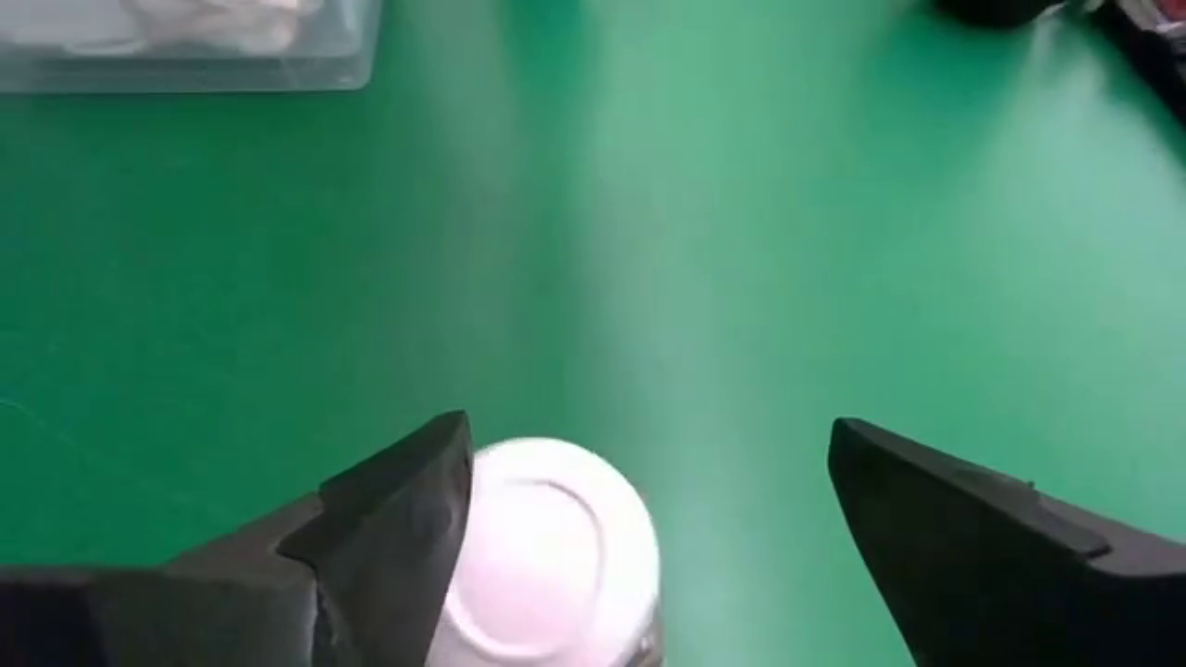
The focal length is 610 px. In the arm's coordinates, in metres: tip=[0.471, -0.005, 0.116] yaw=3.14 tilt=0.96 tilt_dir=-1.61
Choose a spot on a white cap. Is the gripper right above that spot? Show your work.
White cap: pixel (582, 528)
Where the gripper would land: (611, 587)
Offset right in the picture ~ -0.013 m
Offset up in the picture ~ -0.012 m (measured in the arm's xy plane; from this camera angle, the point appears above the landing spot)
Picture right, in the arm's axes = (cos(yaw), sin(yaw)) = (cos(3.14), sin(3.14)) = (-1.000, 0.002)
Picture up, in the arm's axes = (-sin(yaw), cos(yaw)) = (-0.002, -1.000)
Move = offset right * picture right + offset up * picture up = -0.013 * (-1.000, 0.002) + (-0.012) * (-0.002, -1.000) = (0.013, 0.012) m
New position = tip + move = (0.471, -0.005) + (0.013, 0.012) = (0.484, 0.007) m
Distance to move = sqrt(0.013**2 + 0.012**2) = 0.018 m
Lined up (within 0.02 m)? 0.018 < 0.02, so yes
